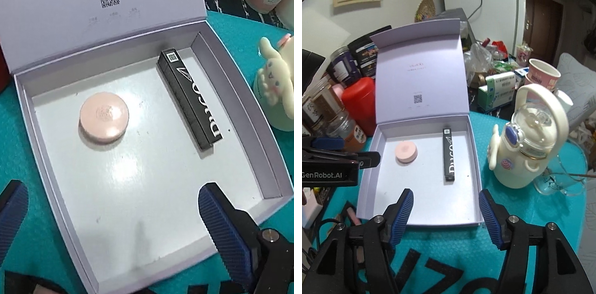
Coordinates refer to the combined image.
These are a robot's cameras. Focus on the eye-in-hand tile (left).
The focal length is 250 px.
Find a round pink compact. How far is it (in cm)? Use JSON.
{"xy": [104, 116], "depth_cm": 25.0}
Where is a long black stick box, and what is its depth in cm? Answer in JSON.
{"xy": [191, 100], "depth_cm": 25.7}
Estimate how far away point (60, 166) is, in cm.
25.2
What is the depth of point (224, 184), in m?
0.252
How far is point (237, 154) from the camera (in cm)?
26.4
